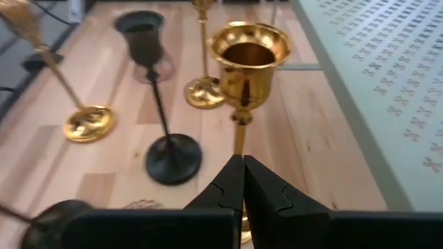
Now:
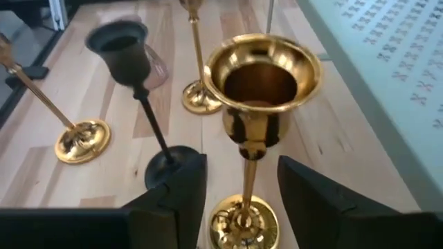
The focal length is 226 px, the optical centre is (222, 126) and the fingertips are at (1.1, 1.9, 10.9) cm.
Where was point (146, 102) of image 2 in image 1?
[156, 84]
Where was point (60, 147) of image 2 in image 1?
[68, 126]
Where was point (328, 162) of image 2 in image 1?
[314, 159]
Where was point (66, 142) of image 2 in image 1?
[74, 122]
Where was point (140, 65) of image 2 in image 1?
[155, 48]
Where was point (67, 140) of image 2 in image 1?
[75, 120]
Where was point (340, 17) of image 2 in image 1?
[334, 34]
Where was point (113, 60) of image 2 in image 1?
[134, 40]
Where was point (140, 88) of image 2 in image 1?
[151, 70]
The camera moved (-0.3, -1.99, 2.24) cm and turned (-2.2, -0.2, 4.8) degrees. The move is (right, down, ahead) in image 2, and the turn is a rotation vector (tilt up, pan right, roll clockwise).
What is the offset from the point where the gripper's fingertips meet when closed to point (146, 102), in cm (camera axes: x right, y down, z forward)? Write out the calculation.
Match in image 1: (156, 84)
Lens distortion: small
Without the rotation = (156, 84) rotated by (2.2, 0.2, -4.8) degrees = (153, 81)
Disparity in y = 81 - 102 = -21 px
Pixels from centre = 81 - 126 = -45 px
Depth = (focal length × move down - pixels from centre × move ahead) / disparity = (226 × (-1.99) - (-45) × 2.24) / (-21) = (-449.74 - (-100.8)) / (-21) = -348.94 / (-21) = 16.6 cm
Right of the camera = (x - centre x) × depth / focal length = (146 - 222) × 16.6 / 226 = -5.6 cm
Down from the camera = (y - centre y) × depth / focal length = (102 - 126) × 16.6 / 226 = -1.8 cm
From the fingertips = (right, down, depth) - fingertips = (-5.6, -1.8, 16.6) - (1.1, 1.9, 10.9) = (-6.7, -3.7, 5.7) cm
Would the fingertips close on that exact spot? no
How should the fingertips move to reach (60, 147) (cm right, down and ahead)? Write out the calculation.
Match in image 1: (68, 126)
Lens distortion: small
Without the rotation = (68, 126) rotated by (2.2, 0.2, -4.8) degrees = (69, 130)
Disparity in y = 130 - 147 = -17 px
Pixels from centre = 130 - 126 = 4 px
Depth = (focal length × move down - pixels from centre × move ahead) / disparity = (226 × (-1.99) - 4 × 2.24) / (-17) = (-449.74 - 8.96) / (-17) = -458.7 / (-17) = 27.0 cm
Right of the camera ≈ -19.6 cm
Down from the camera ≈ 2.6 cm
From the fingertips = (right, down, depth) - fingertips = (-19.6, 2.6, 27.0) - (1.1, 1.9, 10.9) = (-20.7, 0.7, 16.1) cm
Would the fingertips close on that exact spot? no
